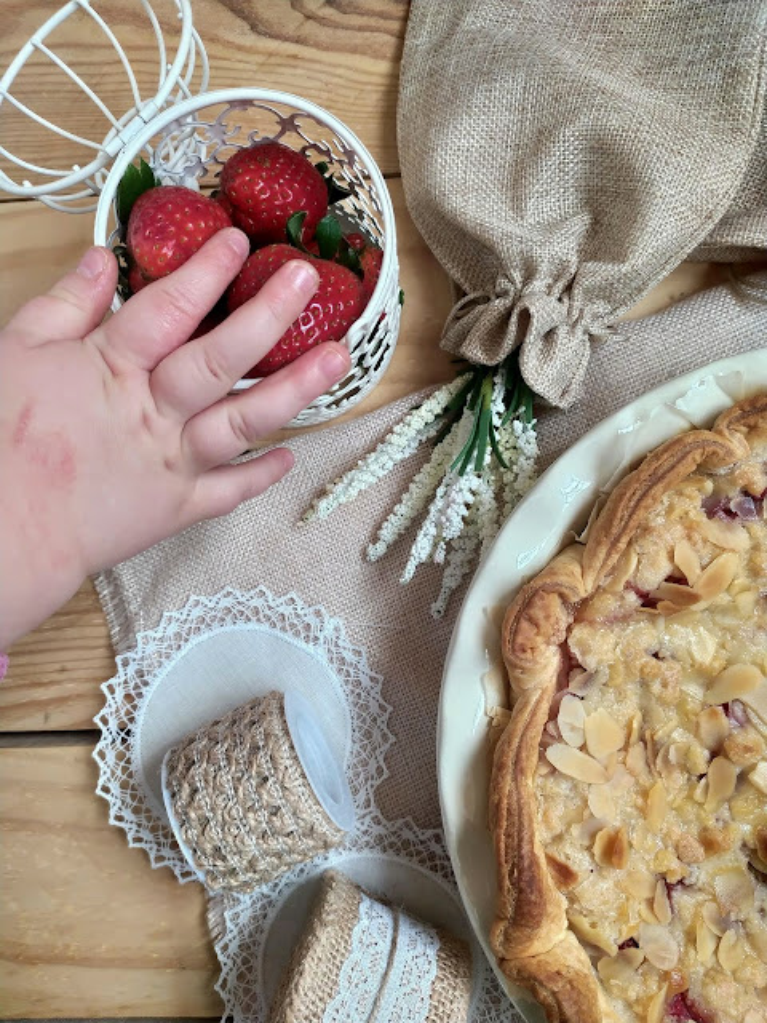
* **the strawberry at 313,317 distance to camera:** 0.38m
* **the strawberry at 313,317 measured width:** 0.03m
